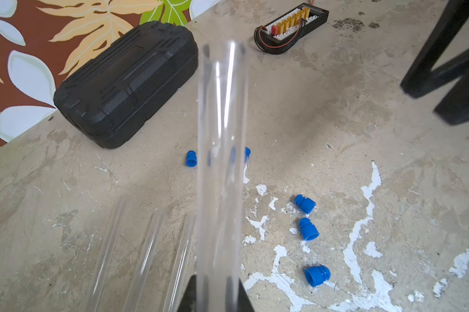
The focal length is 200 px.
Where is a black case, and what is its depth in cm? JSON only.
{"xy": [115, 92], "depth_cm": 29.7}
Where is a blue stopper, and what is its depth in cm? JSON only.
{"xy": [317, 274], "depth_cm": 19.4}
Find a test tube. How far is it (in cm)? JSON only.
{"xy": [115, 222], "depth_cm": 26.9}
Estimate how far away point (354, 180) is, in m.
0.25
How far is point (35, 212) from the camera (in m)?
0.30
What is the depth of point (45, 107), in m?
0.42
